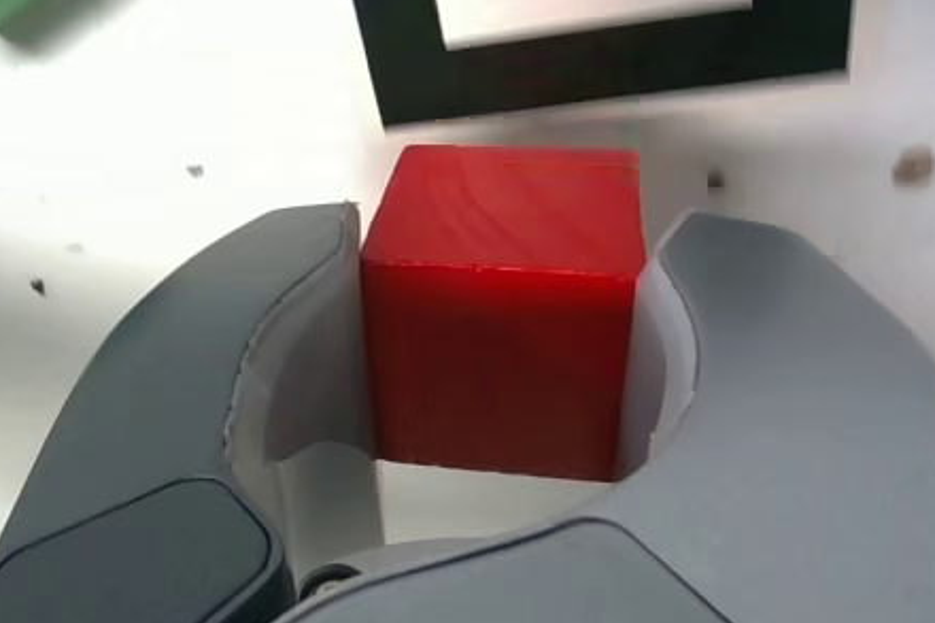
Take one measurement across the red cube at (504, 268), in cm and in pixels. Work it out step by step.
Actual span ≈ 5.0 cm
Endpoints: (499, 471), (507, 148)
Span in pixels = sqrt((507 - 499)^2 + (471 - 148)^2) = 323 px
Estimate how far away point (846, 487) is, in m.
0.064
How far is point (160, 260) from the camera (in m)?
0.238
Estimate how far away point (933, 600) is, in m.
0.055
